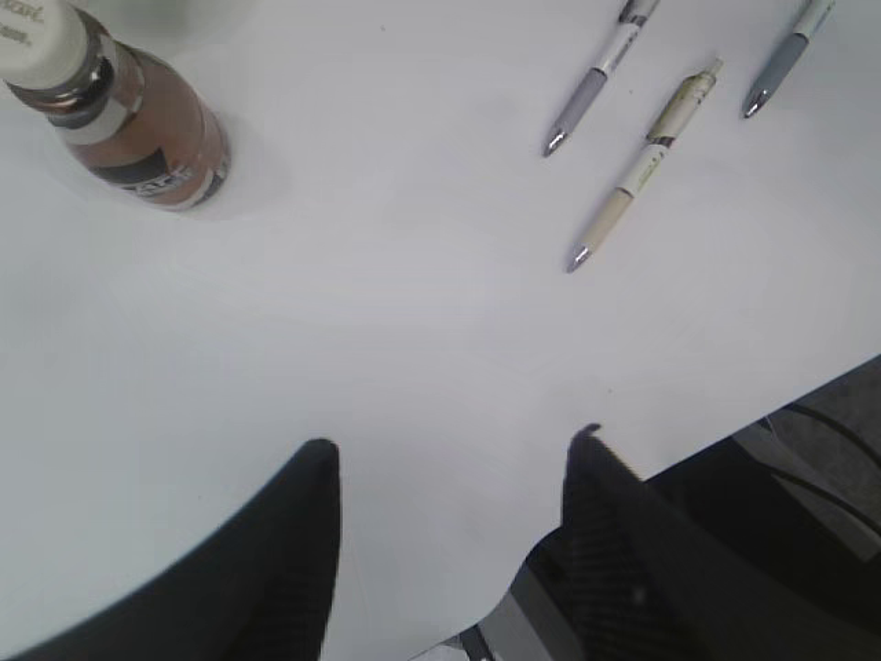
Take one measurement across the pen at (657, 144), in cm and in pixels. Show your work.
Real size ~ 14.7 cm
Endpoints: (571, 271), (713, 62)
Size in the image = sqrt((713 - 571)**2 + (271 - 62)**2) = 253 px
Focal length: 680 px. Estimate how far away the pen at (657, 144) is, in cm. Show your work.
Depth = focal length * real size / size in the image = 680 * 14.7 / 253 = 39.5 cm
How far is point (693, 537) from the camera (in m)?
0.085
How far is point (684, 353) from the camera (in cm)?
38.8
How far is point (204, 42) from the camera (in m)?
0.376
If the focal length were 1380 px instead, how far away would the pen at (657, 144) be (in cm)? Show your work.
Depth = focal length * real size / size in the image = 1380 * 14.7 / 253 = 80.2 cm
